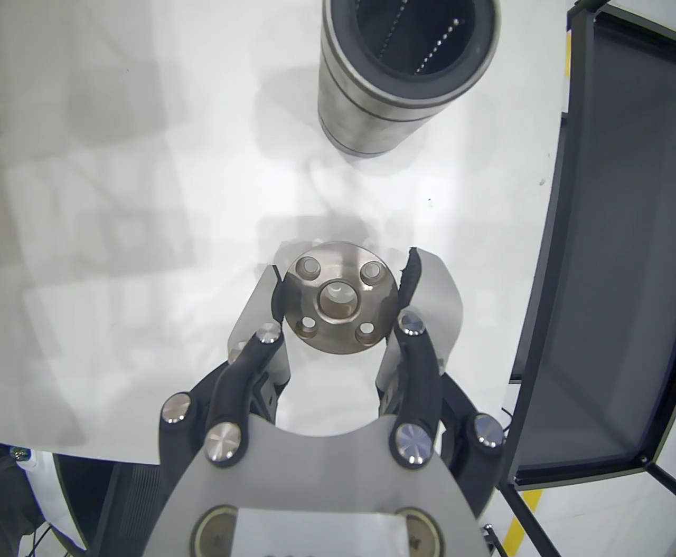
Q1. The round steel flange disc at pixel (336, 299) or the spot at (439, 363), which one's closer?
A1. the spot at (439, 363)

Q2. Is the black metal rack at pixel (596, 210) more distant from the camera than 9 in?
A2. yep

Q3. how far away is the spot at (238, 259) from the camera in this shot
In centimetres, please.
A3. 14.6 cm

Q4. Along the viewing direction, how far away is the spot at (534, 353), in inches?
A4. 15.5 in

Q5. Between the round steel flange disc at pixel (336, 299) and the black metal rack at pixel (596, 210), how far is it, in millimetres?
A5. 479 mm

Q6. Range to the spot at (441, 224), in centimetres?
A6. 14.5 cm

